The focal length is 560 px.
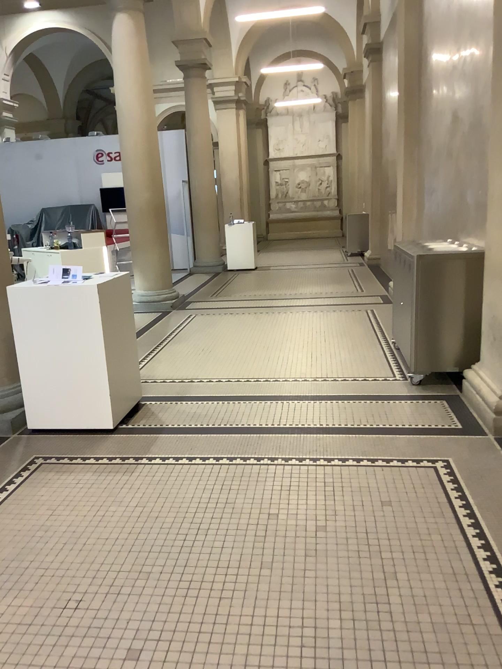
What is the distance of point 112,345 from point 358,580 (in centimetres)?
219

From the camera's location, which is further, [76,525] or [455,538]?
[76,525]

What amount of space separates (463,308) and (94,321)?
2.60m

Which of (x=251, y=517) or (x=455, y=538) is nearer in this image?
(x=455, y=538)

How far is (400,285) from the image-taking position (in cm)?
427

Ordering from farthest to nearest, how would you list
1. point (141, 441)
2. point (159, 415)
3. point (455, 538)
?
point (159, 415) → point (141, 441) → point (455, 538)

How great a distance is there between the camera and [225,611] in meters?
2.02

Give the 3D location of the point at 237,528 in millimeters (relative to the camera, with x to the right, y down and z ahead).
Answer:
(-54, 916, 2535)

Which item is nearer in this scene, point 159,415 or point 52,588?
point 52,588

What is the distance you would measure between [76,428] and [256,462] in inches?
51.5

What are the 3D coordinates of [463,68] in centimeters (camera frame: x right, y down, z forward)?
(168, -205, 439)

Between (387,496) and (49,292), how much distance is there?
2354mm

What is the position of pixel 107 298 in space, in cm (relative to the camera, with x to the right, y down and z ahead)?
(-92, -19, 359)

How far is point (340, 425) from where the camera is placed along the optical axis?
11.9 ft

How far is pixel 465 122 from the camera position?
14.8 ft

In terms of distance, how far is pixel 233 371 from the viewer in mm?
4801

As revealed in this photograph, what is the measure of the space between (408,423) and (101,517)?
198cm

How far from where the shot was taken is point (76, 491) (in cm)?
293

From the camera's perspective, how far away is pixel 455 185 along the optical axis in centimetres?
483

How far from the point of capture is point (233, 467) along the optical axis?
3.13 meters

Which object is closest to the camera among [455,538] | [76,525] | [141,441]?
[455,538]

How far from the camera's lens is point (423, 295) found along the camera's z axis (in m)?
4.07

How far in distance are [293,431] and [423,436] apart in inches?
31.7
